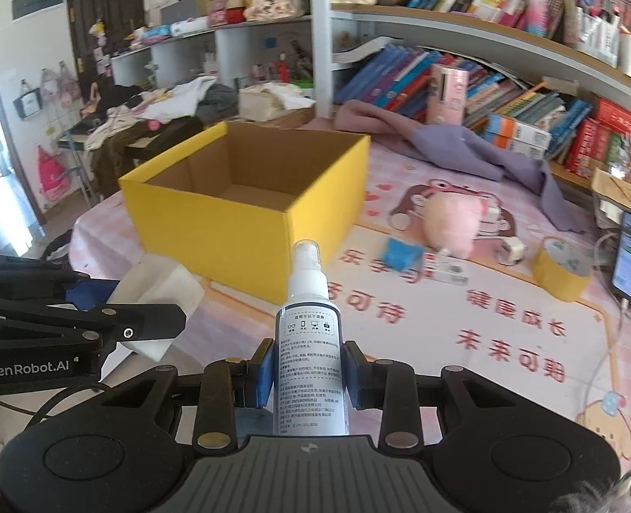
The camera sees the spot at pixel (144, 41) at a depth of 94.8 cm.
The camera sees the small white box at (451, 271) at a depth of 34.9 cm.
The camera sees the yellow tape roll at (560, 269) at a depth of 31.5 cm.
The camera sees the white charger at (513, 246) at a depth of 36.9 cm.
The camera sees the purple cloth at (455, 152) at a depth of 56.7 cm.
The camera sees the pink plush toy at (451, 226) at a depth of 35.4 cm.
